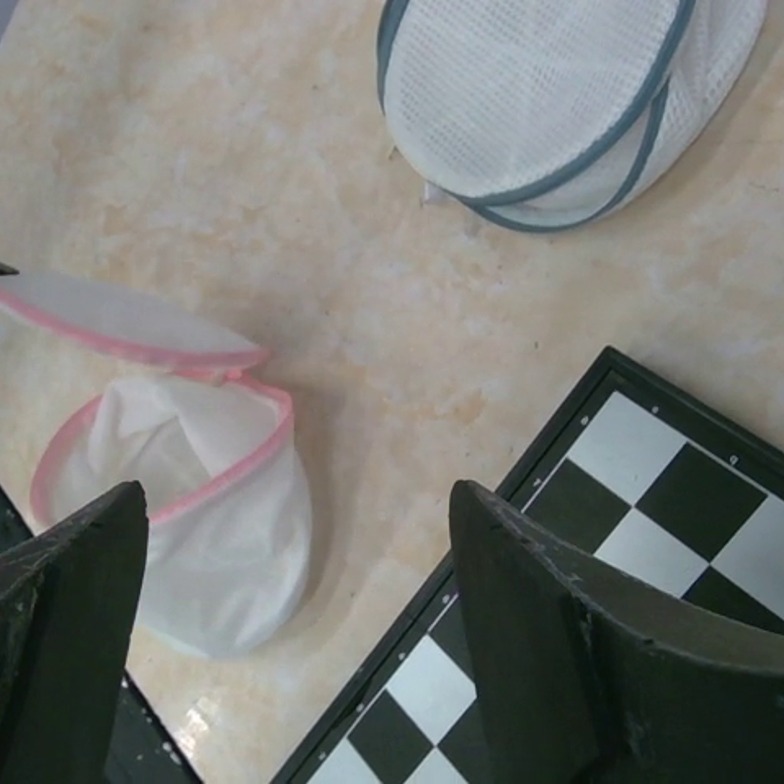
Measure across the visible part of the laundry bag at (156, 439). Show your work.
True size ≈ 21.0 cm
Endpoints: (113, 285), (217, 658)
Size in pixels = √((217 - 113)² + (658 - 285)²) = 387 px
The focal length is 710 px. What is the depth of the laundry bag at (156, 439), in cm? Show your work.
Distance = focal length · true size / size in pixels = 710 · 21.0 / 387 = 38.5 cm
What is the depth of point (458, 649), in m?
0.330
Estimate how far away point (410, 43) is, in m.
0.388
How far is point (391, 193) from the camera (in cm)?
42.2
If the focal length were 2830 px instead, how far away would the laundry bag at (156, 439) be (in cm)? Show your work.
Distance = focal length · true size / size in pixels = 2830 · 21.0 / 387 = 153.6 cm
